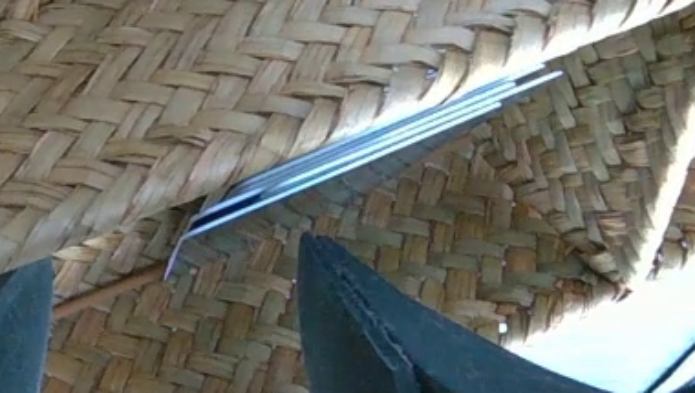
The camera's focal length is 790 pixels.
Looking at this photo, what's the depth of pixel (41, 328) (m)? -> 0.125 m.
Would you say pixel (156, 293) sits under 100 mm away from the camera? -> No.
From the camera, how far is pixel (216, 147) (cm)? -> 10.8 cm.
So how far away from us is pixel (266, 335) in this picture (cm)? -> 18.9 cm.
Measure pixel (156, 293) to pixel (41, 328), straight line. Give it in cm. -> 7.3 cm.
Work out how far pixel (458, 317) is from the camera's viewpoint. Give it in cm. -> 19.0 cm.
